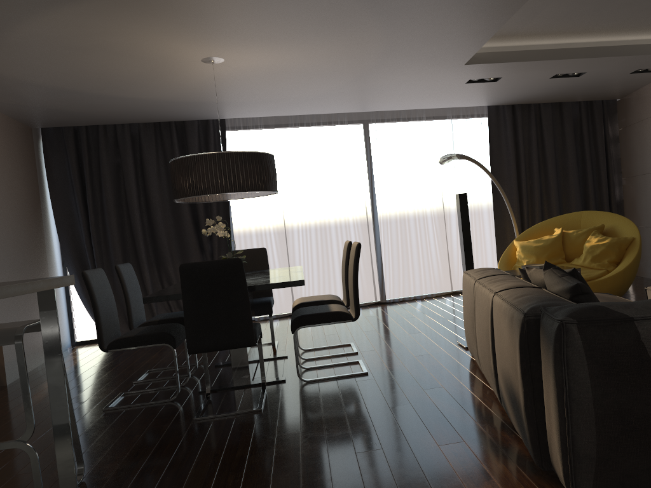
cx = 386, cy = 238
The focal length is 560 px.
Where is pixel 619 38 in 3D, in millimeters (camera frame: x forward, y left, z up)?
(5565, -2316, 1991)

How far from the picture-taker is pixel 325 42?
4.25 m

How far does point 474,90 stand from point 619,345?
4908 mm

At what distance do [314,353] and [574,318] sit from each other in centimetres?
332

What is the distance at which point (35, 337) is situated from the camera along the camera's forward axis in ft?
18.4

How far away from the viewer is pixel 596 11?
15.5 ft

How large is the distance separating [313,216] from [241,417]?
4138 mm

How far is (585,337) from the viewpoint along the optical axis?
1.97 meters

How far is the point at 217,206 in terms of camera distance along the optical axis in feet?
22.5

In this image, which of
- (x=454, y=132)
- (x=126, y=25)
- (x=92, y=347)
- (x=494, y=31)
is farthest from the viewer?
(x=454, y=132)

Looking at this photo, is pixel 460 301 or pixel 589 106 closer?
pixel 460 301

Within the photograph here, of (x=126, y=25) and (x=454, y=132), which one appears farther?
(x=454, y=132)

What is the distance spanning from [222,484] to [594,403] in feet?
5.36

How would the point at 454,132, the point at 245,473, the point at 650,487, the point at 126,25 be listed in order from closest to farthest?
the point at 650,487 → the point at 245,473 → the point at 126,25 → the point at 454,132

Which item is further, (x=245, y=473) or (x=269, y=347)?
(x=269, y=347)

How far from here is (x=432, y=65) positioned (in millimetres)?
5198

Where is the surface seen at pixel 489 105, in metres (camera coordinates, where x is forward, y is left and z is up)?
(7.58, -1.39, 1.80)

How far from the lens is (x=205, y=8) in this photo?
11.2ft

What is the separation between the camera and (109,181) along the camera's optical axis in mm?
6483

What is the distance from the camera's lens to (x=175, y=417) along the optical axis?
3.51 m

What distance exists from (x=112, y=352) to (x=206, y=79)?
3.11 meters

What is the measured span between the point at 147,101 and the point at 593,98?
5591 millimetres

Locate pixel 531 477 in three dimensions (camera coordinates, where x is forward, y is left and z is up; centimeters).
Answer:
(227, -59, -97)
